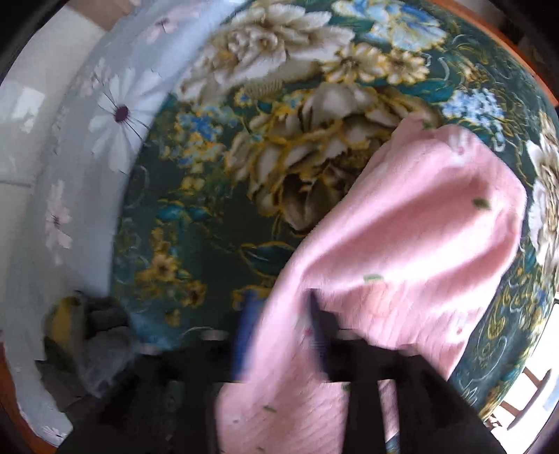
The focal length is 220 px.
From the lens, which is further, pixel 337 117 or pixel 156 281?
pixel 156 281

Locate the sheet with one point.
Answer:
[105, 105]

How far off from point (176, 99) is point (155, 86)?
1.84 inches

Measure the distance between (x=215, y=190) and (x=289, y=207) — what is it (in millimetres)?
88

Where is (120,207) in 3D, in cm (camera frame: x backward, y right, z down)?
(-26.8, -24.8, -5.3)

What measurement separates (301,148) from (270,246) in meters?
0.105

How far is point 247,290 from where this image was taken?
21.7cm

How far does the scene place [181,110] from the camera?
0.827ft

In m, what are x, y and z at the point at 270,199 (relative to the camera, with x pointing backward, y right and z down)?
(-0.214, -0.009, -0.042)

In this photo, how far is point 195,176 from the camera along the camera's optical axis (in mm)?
238

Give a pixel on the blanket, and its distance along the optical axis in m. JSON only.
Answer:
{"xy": [227, 157], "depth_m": 0.228}

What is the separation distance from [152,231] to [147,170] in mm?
93

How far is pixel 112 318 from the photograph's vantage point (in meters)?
0.269

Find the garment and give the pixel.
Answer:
(412, 227)

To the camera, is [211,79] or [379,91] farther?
[211,79]

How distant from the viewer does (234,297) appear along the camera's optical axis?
0.221 metres

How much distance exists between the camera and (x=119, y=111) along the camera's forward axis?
228 mm

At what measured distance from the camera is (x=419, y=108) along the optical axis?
17.3cm

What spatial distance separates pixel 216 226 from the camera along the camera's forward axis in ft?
0.749
